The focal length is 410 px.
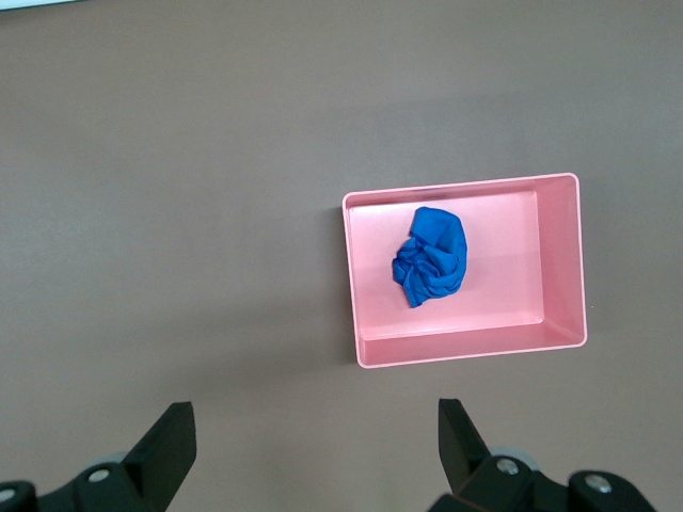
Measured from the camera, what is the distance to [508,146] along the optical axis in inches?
25.09

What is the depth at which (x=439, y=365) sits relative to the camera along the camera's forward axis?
66.5 centimetres

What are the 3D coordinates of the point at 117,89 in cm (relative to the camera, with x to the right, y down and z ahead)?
(-34.5, -25.8, 62.5)

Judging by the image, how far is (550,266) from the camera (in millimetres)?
629

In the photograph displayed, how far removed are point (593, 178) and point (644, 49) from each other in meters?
0.207

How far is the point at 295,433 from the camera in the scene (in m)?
0.672

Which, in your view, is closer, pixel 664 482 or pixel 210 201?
pixel 210 201

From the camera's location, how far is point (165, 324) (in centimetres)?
65.5

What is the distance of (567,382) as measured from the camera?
669mm

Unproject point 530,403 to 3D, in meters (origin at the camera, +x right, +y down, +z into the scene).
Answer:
(0.306, 0.239, 0.671)

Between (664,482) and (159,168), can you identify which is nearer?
(159,168)

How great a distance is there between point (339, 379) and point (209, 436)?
23.4 centimetres

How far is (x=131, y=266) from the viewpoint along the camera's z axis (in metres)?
0.647

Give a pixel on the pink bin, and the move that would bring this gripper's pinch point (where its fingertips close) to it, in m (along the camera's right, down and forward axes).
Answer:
(566,268), offset (0.329, -0.045, 0.424)

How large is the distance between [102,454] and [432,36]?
0.848 metres

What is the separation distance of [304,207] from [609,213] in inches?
18.94

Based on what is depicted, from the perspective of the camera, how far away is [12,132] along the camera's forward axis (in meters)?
0.629
